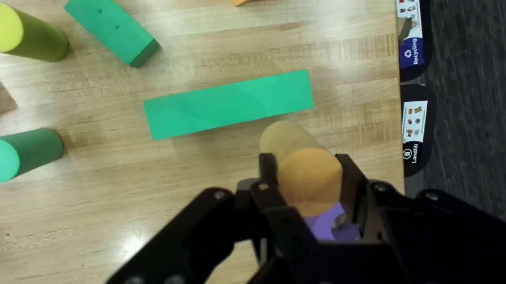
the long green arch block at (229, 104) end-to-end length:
15.1 cm
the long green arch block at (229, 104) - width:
3.6 cm
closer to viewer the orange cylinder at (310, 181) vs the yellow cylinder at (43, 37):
the orange cylinder
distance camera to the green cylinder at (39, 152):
27.6 cm
